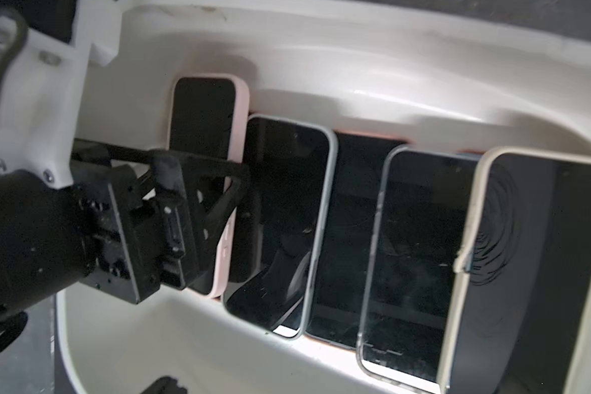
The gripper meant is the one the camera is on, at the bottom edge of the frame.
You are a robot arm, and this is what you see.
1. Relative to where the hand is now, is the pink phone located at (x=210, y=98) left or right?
left
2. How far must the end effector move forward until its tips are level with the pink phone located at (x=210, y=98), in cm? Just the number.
18.7
